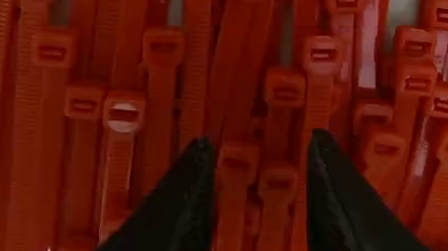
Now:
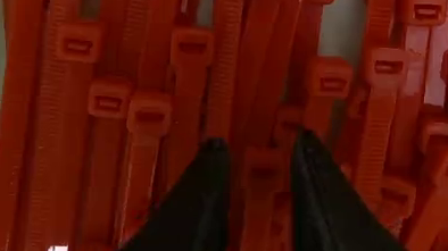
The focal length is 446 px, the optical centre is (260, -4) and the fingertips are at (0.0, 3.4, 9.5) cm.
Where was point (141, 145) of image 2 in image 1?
[117, 143]
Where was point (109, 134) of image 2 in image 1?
[86, 135]
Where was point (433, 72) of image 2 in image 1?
[364, 56]
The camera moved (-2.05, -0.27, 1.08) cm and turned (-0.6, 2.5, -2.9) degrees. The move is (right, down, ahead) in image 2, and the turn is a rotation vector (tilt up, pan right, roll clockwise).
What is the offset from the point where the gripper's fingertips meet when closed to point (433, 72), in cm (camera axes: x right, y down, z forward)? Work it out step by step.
Match in image 1: (364, 56)
Lens distortion: small
Without the rotation = (364, 56) rotated by (0.6, -2.5, 2.9) degrees = (341, 55)
Shift in x = 341 − 433 = -92 px
Pixels from centre = 341 − 260 = 81 px
Depth = (focal length × move right − pixels from centre × move ahead) / shift = (446 × (-2.05) − 81 × 1.08) / (-92) = (-914.3 − 87.48) / (-92) = -1001.78 / (-92) = 10.9 cm
Right of the camera = (x − centre x) × depth / focal length = (433 − 260) × 10.9 / 446 = 4.2 cm
Down from the camera = (y − centre y) × depth / focal length = (72 − (-4)) × 10.9 / 446 = 1.9 cm
Offset = (right, down, depth) − fingertips = (4.2, 1.9, 10.9) − (0.0, 3.4, 9.5) = (4.2, -1.5, 1.4) cm
Between the fingers? no
